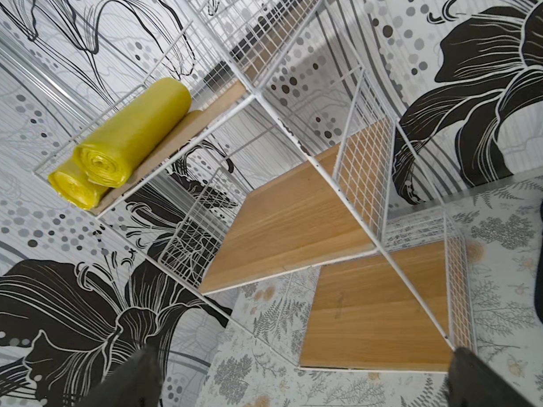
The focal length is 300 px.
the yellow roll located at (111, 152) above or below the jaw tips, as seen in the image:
above
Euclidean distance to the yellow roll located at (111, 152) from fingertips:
25.7 centimetres
